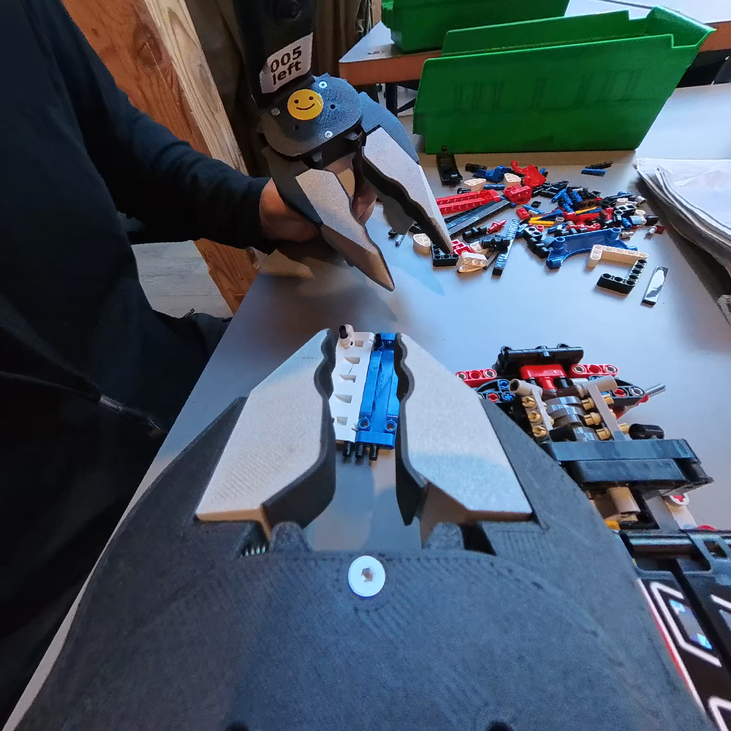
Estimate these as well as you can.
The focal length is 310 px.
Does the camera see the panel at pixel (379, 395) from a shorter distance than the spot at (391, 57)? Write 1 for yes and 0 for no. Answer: 1
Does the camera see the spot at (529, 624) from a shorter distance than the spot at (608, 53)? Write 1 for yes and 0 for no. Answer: 1
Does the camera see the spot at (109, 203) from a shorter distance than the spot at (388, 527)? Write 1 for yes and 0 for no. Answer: 0
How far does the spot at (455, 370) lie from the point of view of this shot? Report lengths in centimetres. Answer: Around 21.3cm.
